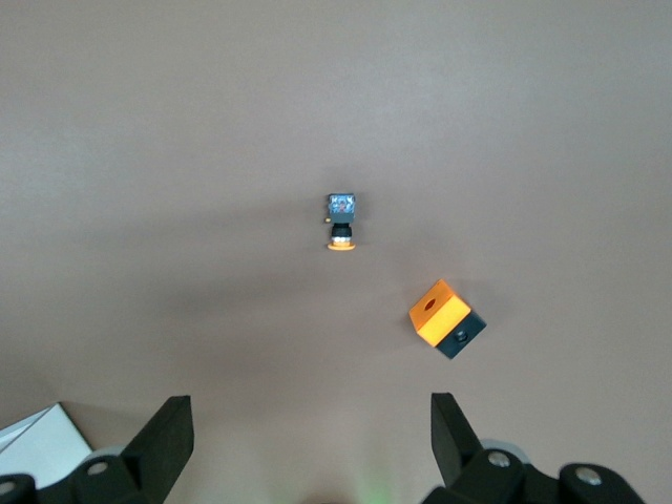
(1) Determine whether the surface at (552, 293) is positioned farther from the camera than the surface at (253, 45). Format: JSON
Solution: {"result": true}
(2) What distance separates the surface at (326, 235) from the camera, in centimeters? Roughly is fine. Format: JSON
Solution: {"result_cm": 59}
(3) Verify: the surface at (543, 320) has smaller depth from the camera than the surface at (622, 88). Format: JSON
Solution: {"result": false}
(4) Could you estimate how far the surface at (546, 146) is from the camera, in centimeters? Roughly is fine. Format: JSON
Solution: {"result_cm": 56}
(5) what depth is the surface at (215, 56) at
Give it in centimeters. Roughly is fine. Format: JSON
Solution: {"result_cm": 53}
